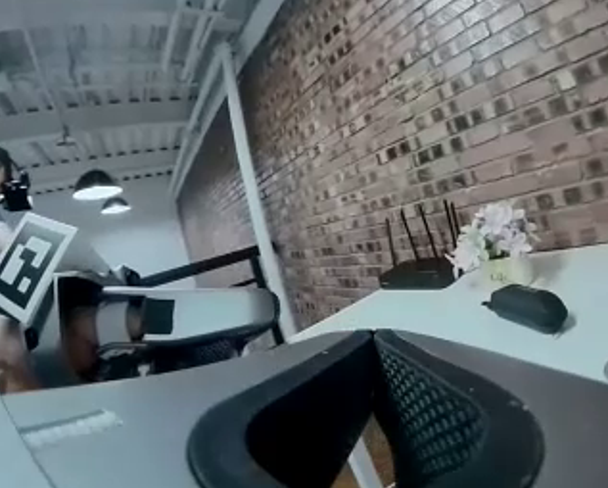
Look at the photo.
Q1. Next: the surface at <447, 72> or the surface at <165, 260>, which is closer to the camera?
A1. Out of the surface at <447, 72> and the surface at <165, 260>, closest to the camera is the surface at <447, 72>.

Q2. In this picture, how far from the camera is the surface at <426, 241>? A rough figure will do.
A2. In this image, the depth of the surface at <426, 241> is roughly 41 in.

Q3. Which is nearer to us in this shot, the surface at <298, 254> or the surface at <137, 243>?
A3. Weighing the surface at <298, 254> against the surface at <137, 243> for camera distance, the nearer is the surface at <298, 254>.

